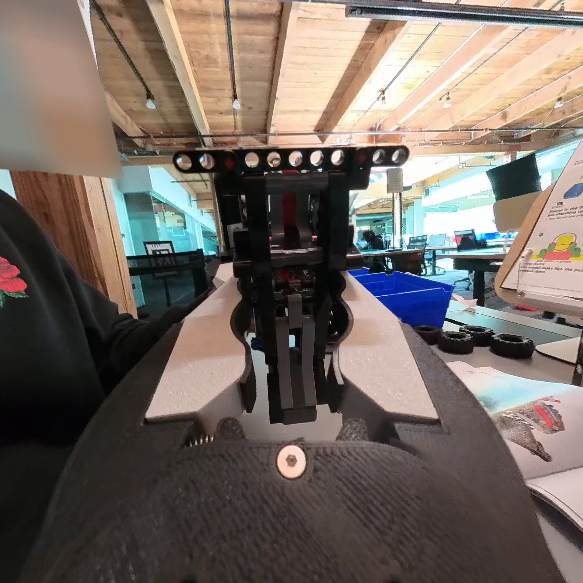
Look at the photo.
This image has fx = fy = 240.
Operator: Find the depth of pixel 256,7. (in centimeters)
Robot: 255.7 cm
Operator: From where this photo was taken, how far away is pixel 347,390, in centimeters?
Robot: 7.0 cm
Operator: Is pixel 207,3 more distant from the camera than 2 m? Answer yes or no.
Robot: Yes
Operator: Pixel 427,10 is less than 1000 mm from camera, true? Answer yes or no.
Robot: No
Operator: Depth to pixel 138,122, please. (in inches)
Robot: 165.8 in
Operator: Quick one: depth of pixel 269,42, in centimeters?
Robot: 298.7 cm
